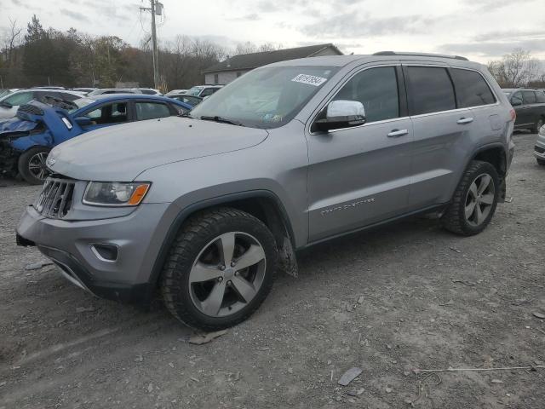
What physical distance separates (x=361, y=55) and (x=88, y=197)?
252cm

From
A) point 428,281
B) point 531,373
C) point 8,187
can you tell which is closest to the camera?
point 531,373

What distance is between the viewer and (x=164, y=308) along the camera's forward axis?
344 cm

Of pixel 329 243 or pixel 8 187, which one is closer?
pixel 329 243

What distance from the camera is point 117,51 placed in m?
64.2

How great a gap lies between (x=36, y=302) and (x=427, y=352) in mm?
2833

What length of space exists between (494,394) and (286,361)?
3.79 feet

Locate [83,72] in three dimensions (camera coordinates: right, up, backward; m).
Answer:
(-23.42, 16.26, -56.97)

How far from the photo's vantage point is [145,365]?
2758 millimetres

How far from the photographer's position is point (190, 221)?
2.86 meters

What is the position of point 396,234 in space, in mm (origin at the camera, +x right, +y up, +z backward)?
(1343, -328, -4996)

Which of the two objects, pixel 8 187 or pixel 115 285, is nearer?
pixel 115 285

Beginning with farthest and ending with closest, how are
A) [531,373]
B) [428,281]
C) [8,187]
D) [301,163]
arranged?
[8,187] → [428,281] → [301,163] → [531,373]

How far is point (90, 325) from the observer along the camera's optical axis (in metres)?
3.20

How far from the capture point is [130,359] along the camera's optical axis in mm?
2814

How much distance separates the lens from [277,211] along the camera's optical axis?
3.20 meters

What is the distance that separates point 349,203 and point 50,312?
7.74ft

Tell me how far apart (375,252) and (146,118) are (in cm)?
507

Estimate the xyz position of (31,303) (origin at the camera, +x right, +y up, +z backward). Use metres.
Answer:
(-1.82, -0.75, -3.49)

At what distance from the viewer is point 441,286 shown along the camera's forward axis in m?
3.76

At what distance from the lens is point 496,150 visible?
4.93 m

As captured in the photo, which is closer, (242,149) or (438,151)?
(242,149)

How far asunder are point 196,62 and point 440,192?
70562 millimetres
